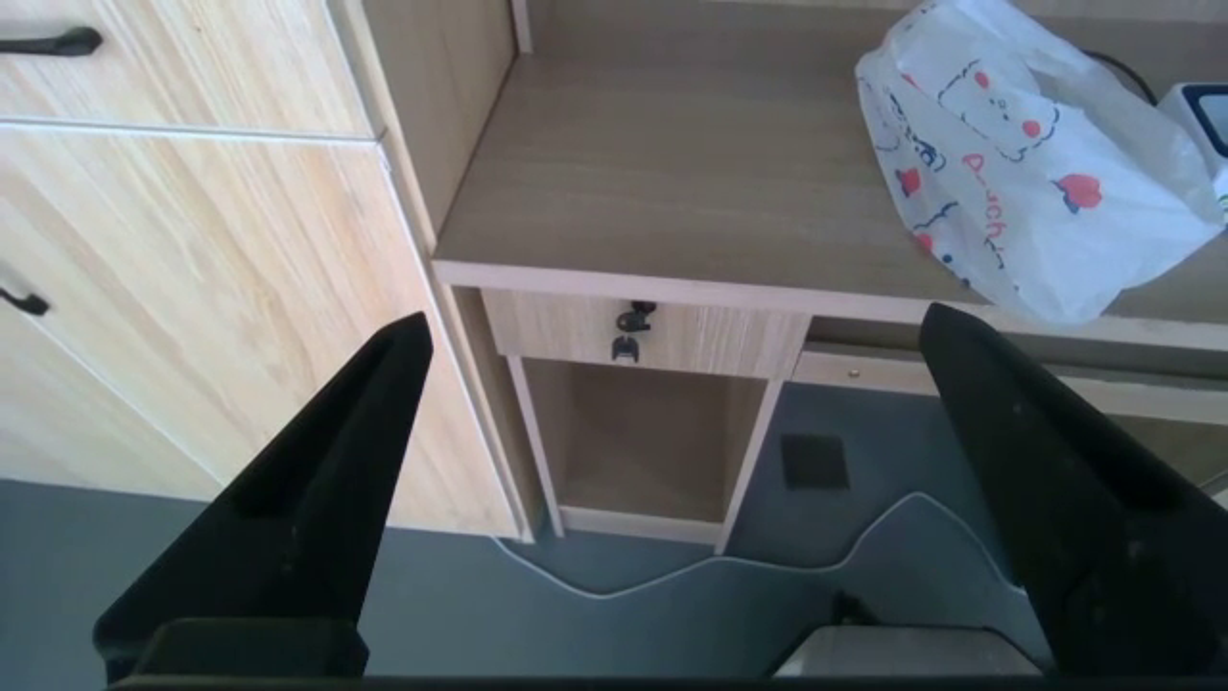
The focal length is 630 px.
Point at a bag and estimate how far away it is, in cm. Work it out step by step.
Location: (1037, 164)
Endpoints: (876, 49), (1161, 273)
Size in the image = √((1161 - 876)² + (273 - 49)²) = 362 px
Actual size ≈ 22.4 cm
Distance from the camera = focal length · actual size / size in the image = 630 · 22.4 / 362 = 39.0 cm
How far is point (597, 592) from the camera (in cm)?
92.4
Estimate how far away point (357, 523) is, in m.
0.097
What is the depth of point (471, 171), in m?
0.506
